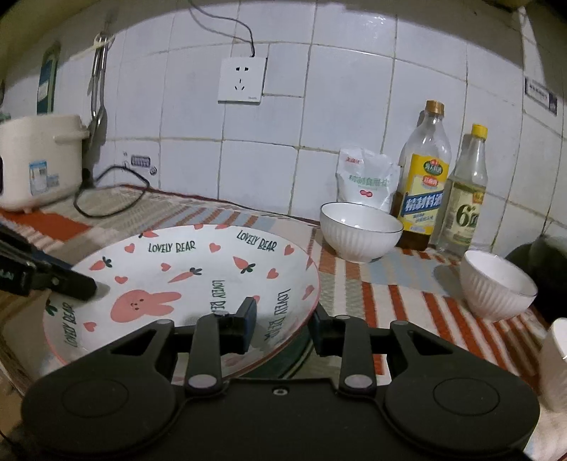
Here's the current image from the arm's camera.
Prompt: Which one's further back, the plate at column 184, row 269 or the bottles at column 423, row 177?
Response: The bottles

Prompt: please estimate depth for pixel column 368, row 67
Response: 37.4 centimeters

Prompt: For the log: distance between pixel column 246, row 65 and the wall tiles at column 337, row 106?
Response: 18.7 centimeters

Prompt: How far would I have to move to get from the bottles at column 423, row 177 to the plate at column 184, row 269 in a straight line?
Response: 37.6 centimeters

Prompt: Can you tell how far pixel column 258, row 109 is from the camera?
Response: 44.8 centimeters

